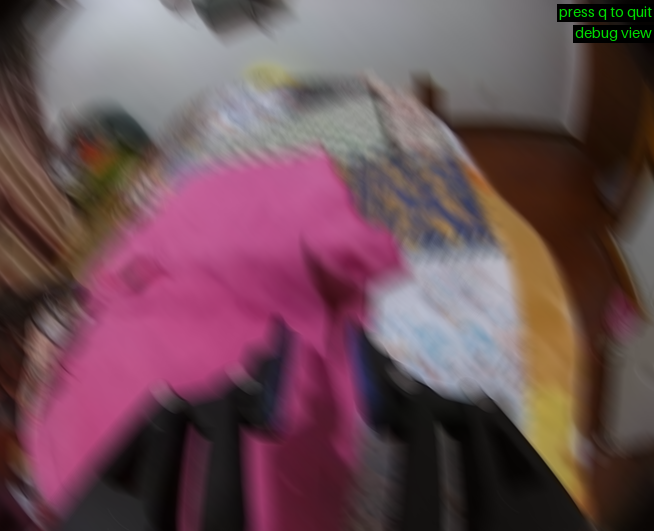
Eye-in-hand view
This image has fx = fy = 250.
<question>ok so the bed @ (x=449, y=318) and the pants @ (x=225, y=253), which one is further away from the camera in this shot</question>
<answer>The pants.</answer>
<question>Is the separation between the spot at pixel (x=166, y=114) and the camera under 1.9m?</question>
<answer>Yes.</answer>
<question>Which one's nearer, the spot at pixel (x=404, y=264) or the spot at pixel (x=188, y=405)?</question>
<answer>The spot at pixel (x=188, y=405).</answer>
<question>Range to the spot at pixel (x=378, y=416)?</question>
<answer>0.064m.</answer>
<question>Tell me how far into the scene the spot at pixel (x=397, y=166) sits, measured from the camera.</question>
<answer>0.237m.</answer>
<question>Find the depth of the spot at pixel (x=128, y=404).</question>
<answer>0.128m.</answer>
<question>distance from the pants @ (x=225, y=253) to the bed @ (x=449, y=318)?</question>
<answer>0.154m.</answer>
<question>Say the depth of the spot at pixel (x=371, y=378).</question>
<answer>0.079m.</answer>
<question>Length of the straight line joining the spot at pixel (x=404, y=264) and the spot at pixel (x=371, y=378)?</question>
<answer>0.103m.</answer>
